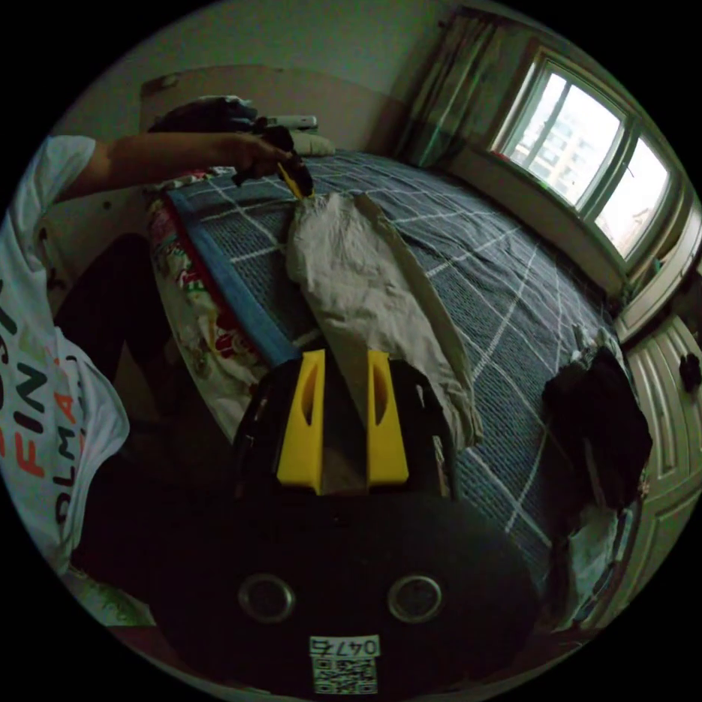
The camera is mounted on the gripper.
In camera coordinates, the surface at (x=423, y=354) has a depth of 9.2 in.
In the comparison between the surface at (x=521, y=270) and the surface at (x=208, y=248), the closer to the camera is the surface at (x=208, y=248).
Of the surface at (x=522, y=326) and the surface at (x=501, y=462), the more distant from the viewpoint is the surface at (x=522, y=326).
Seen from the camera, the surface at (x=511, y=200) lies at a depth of 44.1 in.
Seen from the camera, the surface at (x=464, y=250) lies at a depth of 20.2 in.
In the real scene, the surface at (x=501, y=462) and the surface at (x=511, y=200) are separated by 76.2 in, point to point.
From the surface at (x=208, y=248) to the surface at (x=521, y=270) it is 36.8 in.
